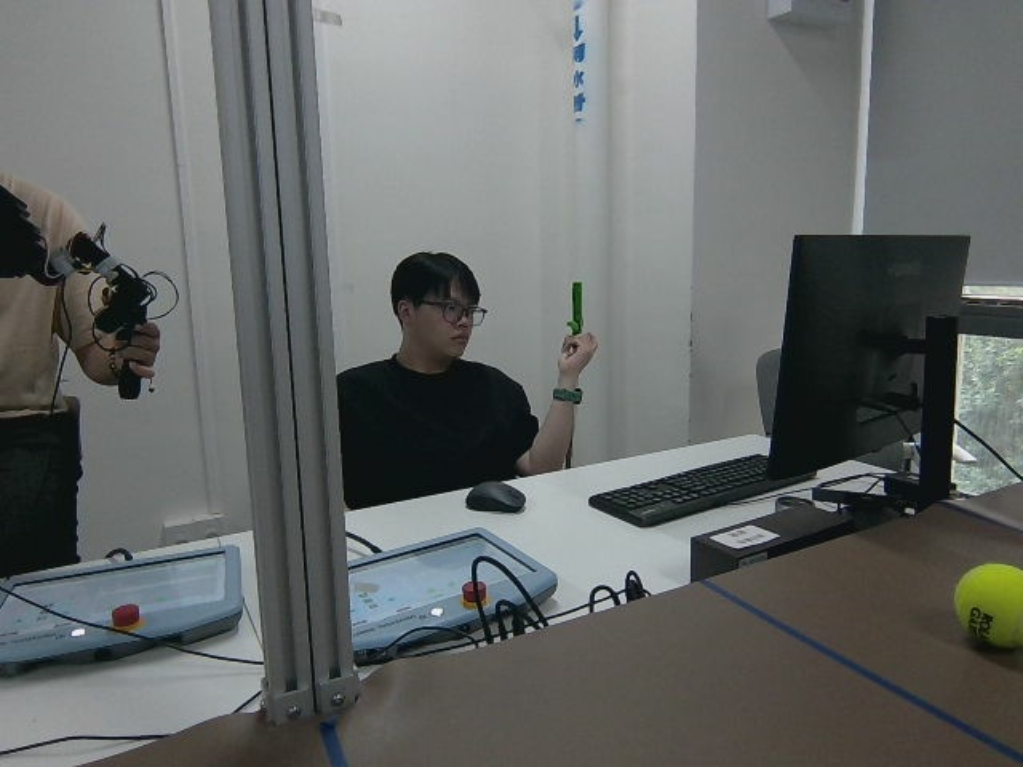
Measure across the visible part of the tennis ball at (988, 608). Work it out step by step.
Real span ~ 6.4 cm
Edges: (988, 564), (988, 643)
Apparent span = 643 - 564 = 79 px
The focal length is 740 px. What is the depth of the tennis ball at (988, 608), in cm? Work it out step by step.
Depth = focal length * real span / apparent span = 740 * 6.4 / 79 = 59.9 cm
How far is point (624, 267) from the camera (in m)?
2.58
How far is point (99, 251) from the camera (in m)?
1.02
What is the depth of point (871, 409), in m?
1.07
